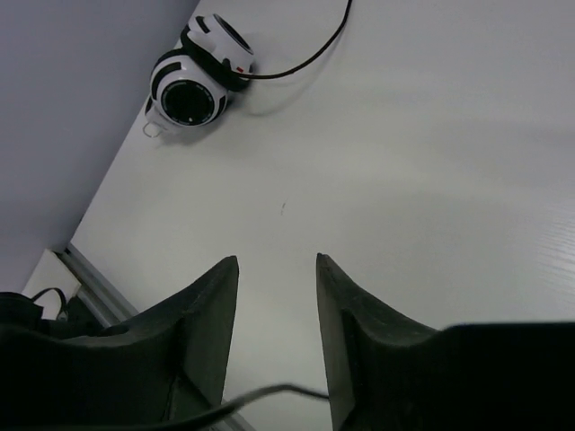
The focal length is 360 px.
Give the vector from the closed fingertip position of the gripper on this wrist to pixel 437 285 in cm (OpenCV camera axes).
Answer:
(11.1, 2.9, 10.5)

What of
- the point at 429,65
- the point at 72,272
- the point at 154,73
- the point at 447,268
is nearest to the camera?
the point at 447,268

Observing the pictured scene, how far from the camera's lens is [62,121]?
2.071 feet

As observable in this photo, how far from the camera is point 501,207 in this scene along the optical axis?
0.811ft

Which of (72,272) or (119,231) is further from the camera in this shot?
(72,272)

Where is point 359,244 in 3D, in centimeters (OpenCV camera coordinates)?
(6.0, 2.2, 30.1)

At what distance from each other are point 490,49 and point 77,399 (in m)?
0.358

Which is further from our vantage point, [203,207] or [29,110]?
[29,110]

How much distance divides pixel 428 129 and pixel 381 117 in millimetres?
49

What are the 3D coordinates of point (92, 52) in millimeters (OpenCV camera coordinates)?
(-356, -300, 636)

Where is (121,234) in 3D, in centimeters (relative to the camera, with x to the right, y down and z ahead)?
(-25.3, 2.5, 53.5)

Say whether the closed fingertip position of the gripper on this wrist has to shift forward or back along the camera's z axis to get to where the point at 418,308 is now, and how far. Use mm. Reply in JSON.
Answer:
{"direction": "forward", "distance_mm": 107}

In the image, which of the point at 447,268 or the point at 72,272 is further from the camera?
the point at 72,272

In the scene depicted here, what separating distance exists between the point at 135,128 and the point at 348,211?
48.5cm

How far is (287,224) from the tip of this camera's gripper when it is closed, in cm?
20.5

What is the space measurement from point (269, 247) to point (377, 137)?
0.488 feet

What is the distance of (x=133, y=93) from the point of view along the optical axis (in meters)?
0.701

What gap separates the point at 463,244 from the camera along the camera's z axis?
0.832 ft

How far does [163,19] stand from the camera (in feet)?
2.314

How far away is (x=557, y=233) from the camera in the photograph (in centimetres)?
22.3

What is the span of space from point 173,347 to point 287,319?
260mm

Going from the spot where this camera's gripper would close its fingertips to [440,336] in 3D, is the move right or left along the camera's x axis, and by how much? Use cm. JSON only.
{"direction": "right", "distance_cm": 2.0}

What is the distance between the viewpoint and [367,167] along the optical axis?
324 mm

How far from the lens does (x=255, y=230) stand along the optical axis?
0.377 metres

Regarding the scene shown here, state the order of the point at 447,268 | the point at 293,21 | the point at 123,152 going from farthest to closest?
the point at 123,152 > the point at 293,21 > the point at 447,268

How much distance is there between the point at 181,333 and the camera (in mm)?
73

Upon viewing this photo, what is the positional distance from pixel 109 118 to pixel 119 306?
39.6cm
